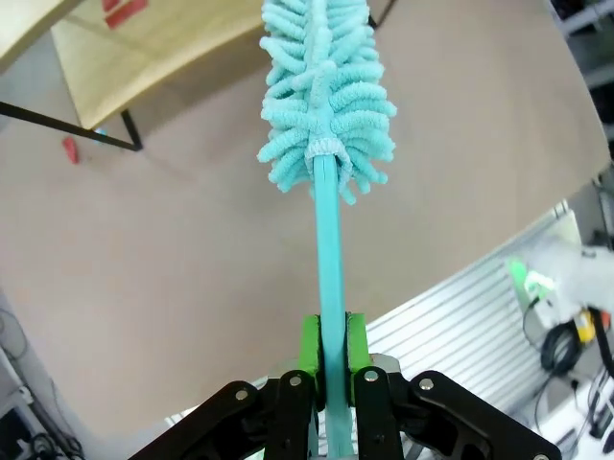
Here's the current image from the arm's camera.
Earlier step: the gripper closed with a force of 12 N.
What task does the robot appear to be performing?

Dusting or cleaning

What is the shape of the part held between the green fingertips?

It is long, narrow and straight, like a flat stick.

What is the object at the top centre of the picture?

A fluffy turquoise duster

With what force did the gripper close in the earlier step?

12 N

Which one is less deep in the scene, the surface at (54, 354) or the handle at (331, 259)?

the handle at (331, 259)

